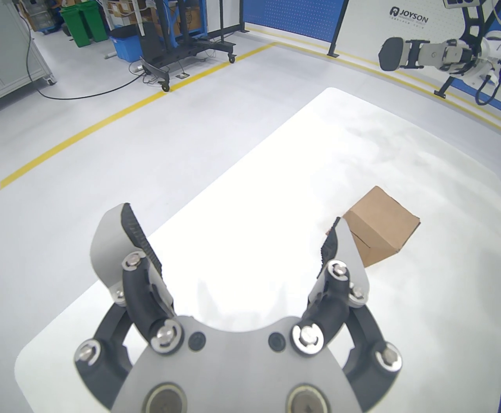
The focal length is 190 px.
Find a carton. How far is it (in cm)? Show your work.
Position in the image: (381, 223)
Edge pixels: (356, 203), (399, 250)
Size in the image = √((399 - 356)² + (250 - 203)²) = 64 px
True size ≈ 8.3 cm
Depth = focal length · true size / size in the image = 190 · 8.3 / 64 = 24.6 cm
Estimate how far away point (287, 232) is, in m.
0.331
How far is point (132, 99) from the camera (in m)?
1.669
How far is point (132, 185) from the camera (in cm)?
113.2
